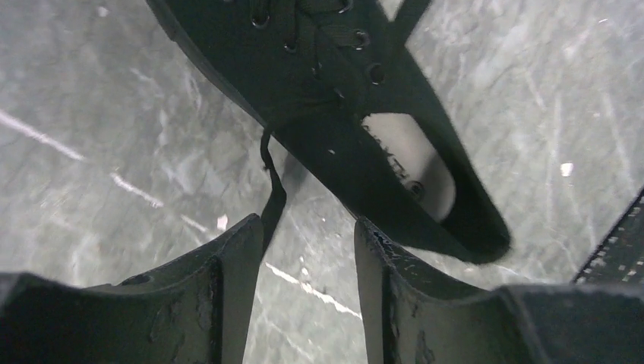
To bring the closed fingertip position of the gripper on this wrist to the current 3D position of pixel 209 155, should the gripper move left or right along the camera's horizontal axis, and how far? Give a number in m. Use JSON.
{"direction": "left", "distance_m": 0.056}

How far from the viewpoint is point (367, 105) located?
0.423ft

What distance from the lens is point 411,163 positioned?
188 mm

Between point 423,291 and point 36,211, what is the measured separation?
197 millimetres

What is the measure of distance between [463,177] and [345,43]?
0.269 feet

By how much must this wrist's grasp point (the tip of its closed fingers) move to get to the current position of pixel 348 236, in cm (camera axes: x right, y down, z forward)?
(2.3, 1.6, 6.0)

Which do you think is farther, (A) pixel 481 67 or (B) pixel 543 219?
(B) pixel 543 219

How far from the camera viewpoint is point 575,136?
23.2cm

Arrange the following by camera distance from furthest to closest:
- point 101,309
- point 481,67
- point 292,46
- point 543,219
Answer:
point 543,219 > point 481,67 > point 292,46 > point 101,309

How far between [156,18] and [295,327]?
0.196m

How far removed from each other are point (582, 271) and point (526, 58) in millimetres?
178

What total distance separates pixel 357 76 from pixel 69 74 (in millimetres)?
142

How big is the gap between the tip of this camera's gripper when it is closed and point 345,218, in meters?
0.061

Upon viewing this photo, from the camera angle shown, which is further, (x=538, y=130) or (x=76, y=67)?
(x=538, y=130)

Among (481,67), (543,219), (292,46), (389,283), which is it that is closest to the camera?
(389,283)

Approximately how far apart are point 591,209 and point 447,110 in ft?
0.495

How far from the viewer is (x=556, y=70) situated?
218 millimetres

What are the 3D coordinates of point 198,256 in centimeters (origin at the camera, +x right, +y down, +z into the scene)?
(-3.6, 2.1, 9.5)

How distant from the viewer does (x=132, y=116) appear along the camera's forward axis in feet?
0.555

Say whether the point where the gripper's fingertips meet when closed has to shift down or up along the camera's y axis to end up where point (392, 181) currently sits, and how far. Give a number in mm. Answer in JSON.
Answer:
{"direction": "up", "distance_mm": 19}

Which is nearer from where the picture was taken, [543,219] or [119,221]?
[119,221]

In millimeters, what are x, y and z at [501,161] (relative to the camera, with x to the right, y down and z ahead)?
(123, -15, 223)

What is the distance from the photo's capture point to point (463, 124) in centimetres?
21.1

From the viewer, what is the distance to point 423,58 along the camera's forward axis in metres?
0.196

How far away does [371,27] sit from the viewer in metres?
0.134

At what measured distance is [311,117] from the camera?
0.479 feet

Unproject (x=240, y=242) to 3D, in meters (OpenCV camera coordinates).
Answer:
(-0.027, 0.019, 0.109)
